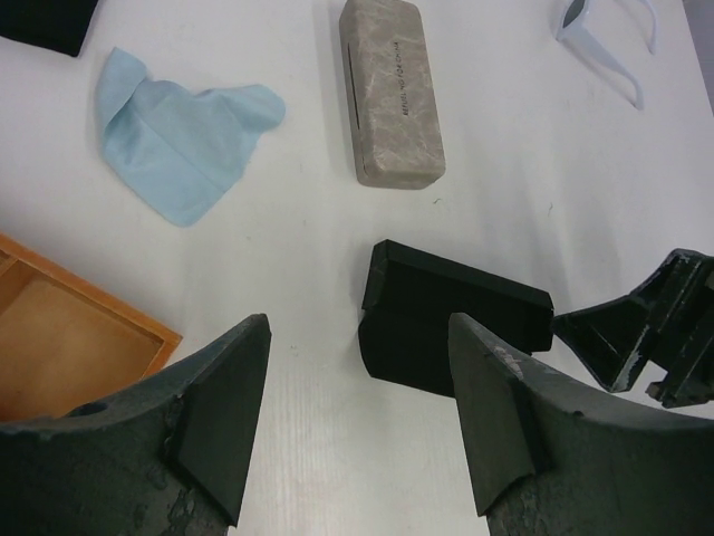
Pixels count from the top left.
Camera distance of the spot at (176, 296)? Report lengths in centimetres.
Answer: 27 cm.
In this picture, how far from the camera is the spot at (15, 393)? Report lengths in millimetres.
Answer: Estimated at 229 mm.
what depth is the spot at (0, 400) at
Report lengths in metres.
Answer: The camera is 0.23 m from the spot at (0, 400).
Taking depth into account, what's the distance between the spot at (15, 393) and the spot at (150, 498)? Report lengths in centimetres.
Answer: It's about 23 cm.
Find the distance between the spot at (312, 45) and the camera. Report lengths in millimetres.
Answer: Approximately 358 mm.
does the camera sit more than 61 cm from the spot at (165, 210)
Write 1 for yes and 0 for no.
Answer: 0
